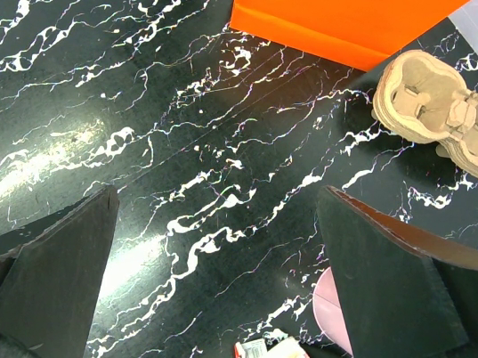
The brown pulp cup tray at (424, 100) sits 44.0 cm from the gripper's fingertips.
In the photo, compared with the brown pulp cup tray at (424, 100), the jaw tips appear lower.
